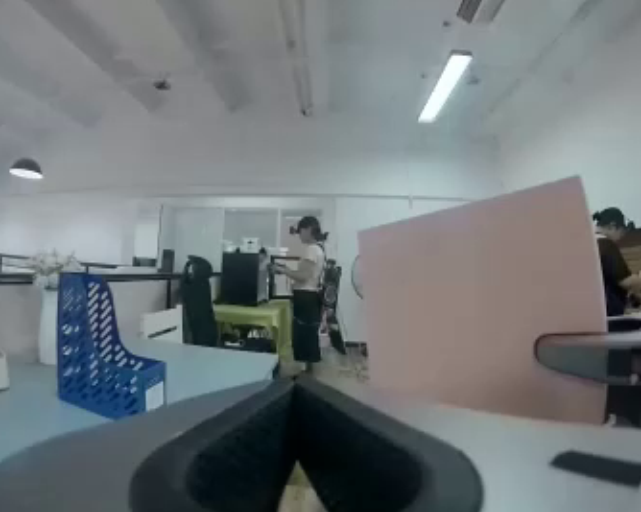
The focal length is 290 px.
From the camera's point of view, which is nearer: the point at [448, 215] or the point at [144, 236]?
the point at [448, 215]

Need depth of the point at [160, 302] from the camera.
~1.6 m

Guess how far the point at [546, 106] is from the lens.
~2.7 m

0.5 m: is the point at [522, 288] farther than that from the camera? Yes or no?
no

Tell me the distance from the viewpoint to the point at [198, 185].
~4.0 m

Estimate depth: the point at [185, 35].
~2.4 m

